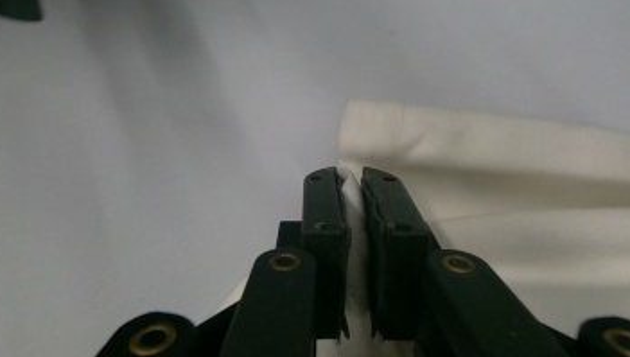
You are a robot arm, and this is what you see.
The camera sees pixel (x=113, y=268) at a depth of 13 cm.
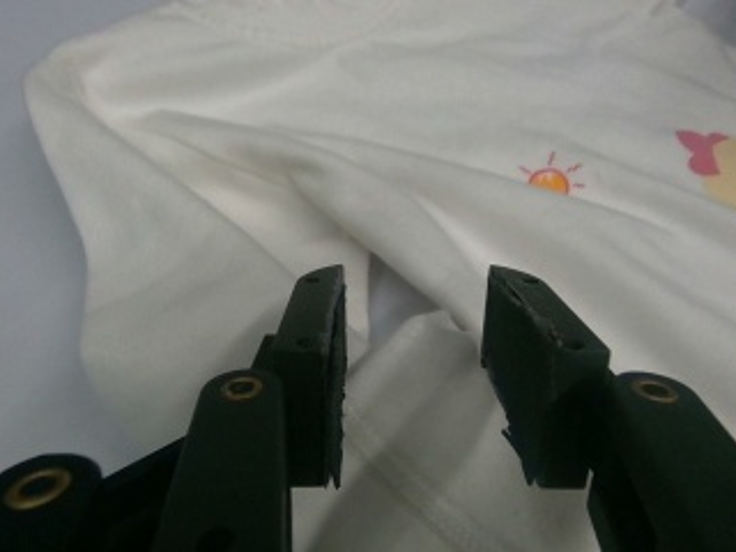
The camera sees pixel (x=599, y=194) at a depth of 18 cm.
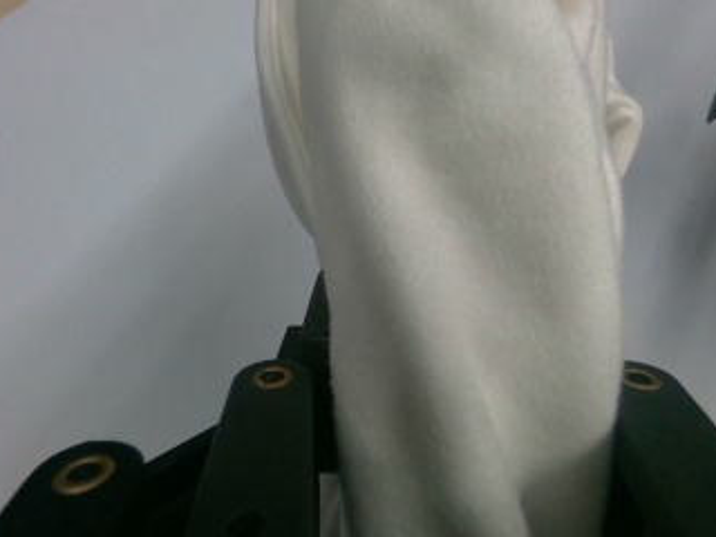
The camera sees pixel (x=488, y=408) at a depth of 6 cm.
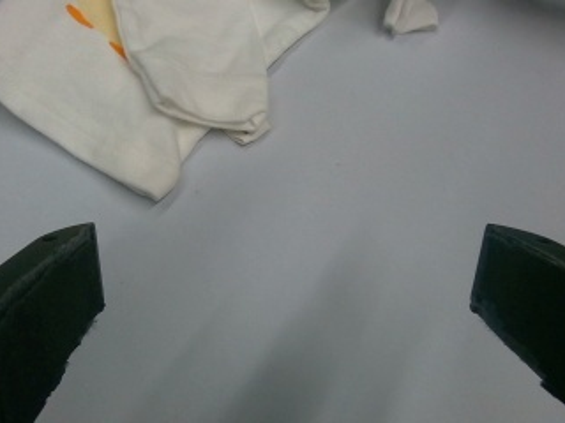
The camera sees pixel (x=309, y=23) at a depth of 27 cm.
